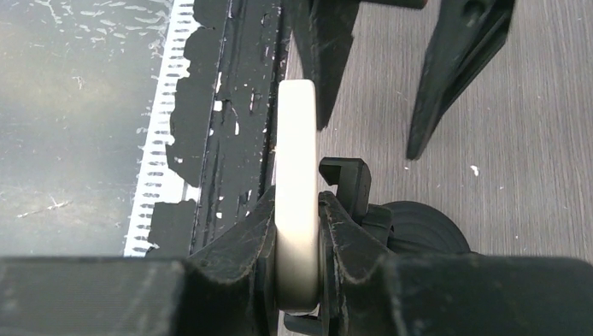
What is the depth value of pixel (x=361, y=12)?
Roughly 39.3 centimeters

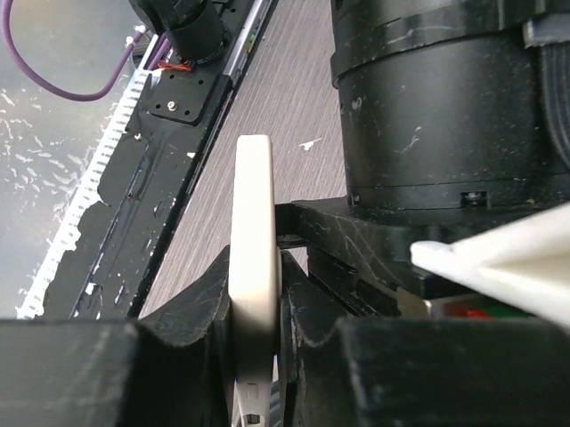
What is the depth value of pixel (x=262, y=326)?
Roughly 9.6 centimeters

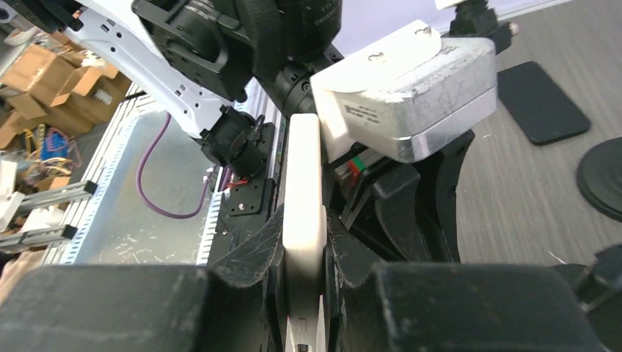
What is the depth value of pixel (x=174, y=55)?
Roughly 22.4 centimeters

